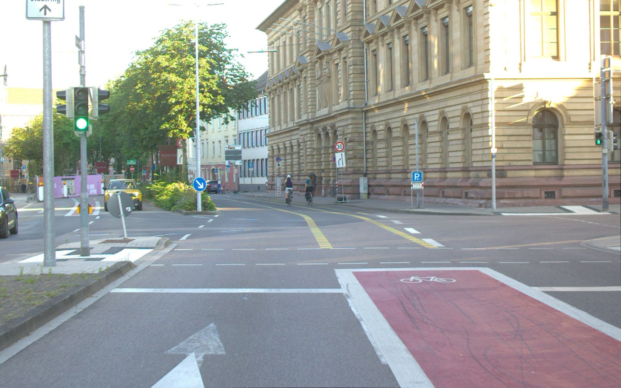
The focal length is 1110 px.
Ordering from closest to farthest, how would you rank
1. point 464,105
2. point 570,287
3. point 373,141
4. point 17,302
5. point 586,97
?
point 17,302 → point 570,287 → point 586,97 → point 464,105 → point 373,141

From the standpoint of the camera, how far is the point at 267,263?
62.6 ft

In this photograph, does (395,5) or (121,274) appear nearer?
(121,274)

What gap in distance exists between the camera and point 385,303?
1332 cm

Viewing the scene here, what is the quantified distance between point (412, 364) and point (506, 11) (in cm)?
4080

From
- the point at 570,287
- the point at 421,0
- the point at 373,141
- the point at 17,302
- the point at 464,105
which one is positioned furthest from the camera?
the point at 373,141

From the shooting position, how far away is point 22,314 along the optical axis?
34.5ft

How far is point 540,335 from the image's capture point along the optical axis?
35.3 feet

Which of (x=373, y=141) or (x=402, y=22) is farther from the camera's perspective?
(x=373, y=141)

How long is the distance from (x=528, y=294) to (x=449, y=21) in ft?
138

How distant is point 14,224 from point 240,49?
3116cm

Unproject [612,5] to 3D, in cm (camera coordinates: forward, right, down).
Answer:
(4845, 1328, -802)

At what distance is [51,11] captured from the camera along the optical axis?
54.4 ft

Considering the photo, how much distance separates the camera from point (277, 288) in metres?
14.9

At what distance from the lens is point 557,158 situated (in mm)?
48888

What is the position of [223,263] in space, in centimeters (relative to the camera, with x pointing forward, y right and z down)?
(1914, -148, 126)

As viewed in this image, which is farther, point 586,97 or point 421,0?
point 421,0

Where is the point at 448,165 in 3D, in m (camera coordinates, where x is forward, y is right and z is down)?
(55.16, 6.97, -1.20)

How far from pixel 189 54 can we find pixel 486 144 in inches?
671

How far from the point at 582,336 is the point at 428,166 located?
48246 millimetres

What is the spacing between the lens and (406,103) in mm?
62583

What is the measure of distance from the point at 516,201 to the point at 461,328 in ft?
123

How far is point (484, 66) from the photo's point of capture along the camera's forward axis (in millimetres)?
49810
